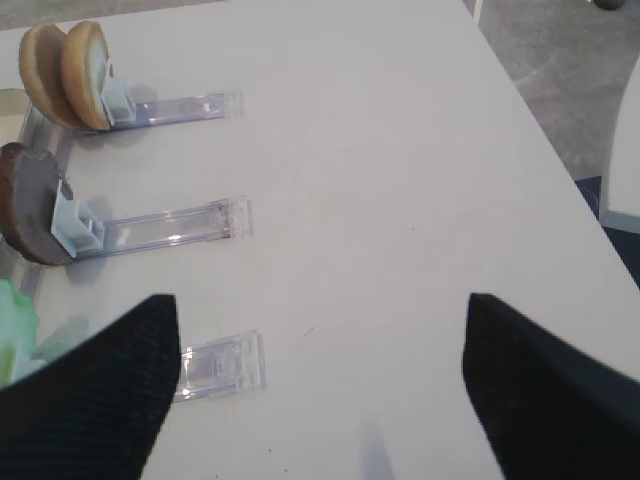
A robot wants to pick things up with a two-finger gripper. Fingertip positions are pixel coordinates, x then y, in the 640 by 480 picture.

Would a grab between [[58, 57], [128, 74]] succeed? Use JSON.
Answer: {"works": true}

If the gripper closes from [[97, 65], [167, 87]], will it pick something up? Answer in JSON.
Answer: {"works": false, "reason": "finger_hits_object"}

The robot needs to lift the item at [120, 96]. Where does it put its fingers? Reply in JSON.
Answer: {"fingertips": [[57, 64], [125, 71]]}

